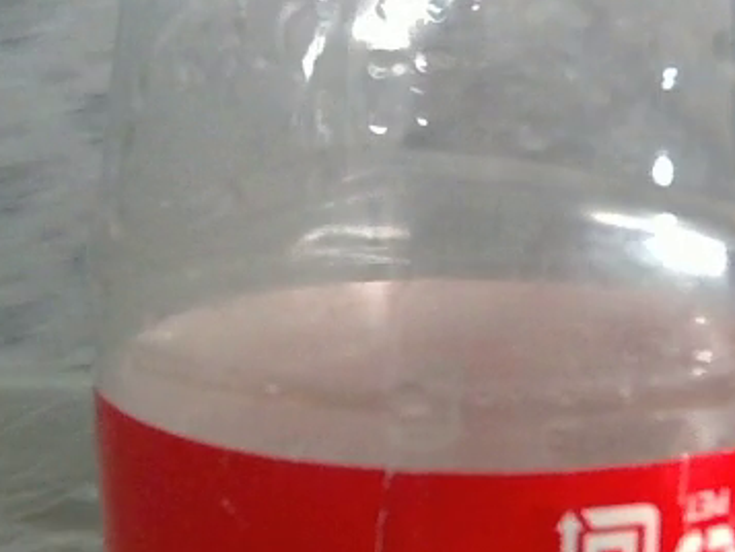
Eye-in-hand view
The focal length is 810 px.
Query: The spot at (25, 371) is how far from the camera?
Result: ~673 mm.
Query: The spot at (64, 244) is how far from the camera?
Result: ~640 mm.
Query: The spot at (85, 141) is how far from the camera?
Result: ~589 mm.
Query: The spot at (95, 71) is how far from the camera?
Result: ~558 mm.
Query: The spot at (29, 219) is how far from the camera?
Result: ~619 mm.
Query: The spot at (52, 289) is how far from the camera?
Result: ~664 mm.
